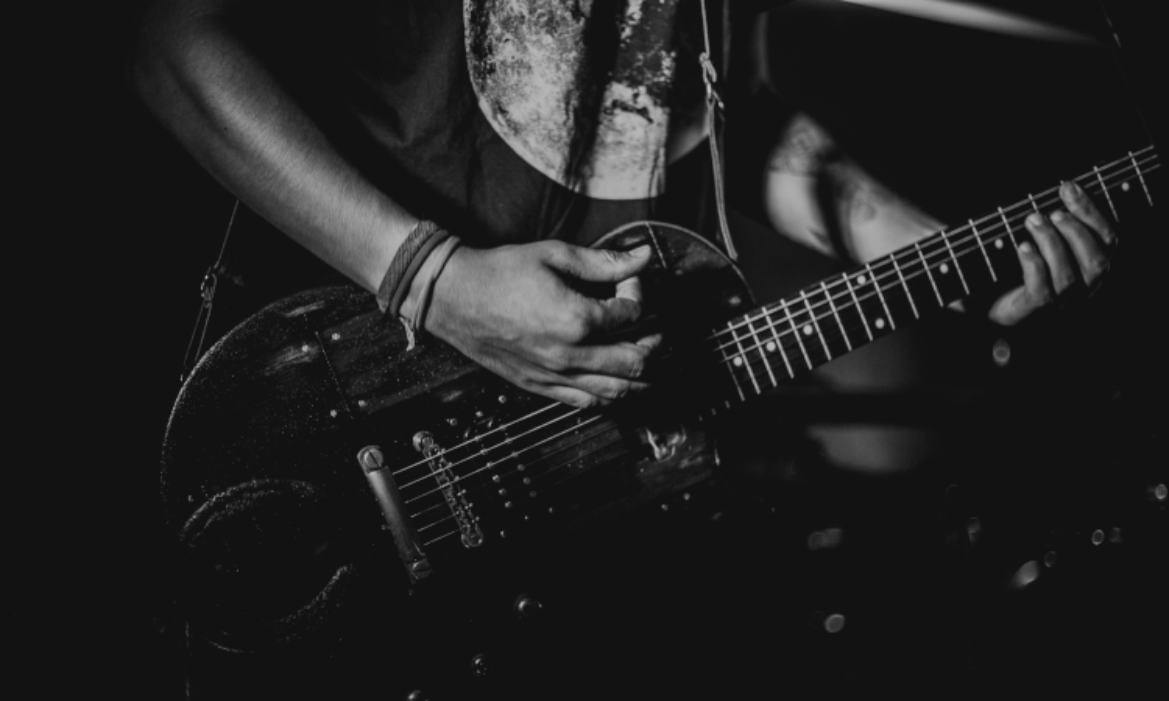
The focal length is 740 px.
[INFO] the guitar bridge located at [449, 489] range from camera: 494 millimeters.
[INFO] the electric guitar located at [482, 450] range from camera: 504 millimeters.
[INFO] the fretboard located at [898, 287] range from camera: 607 millimeters.
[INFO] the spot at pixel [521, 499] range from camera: 513 millimeters.
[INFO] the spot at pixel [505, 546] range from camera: 506 millimeters.
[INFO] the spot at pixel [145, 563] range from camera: 498 millimeters.
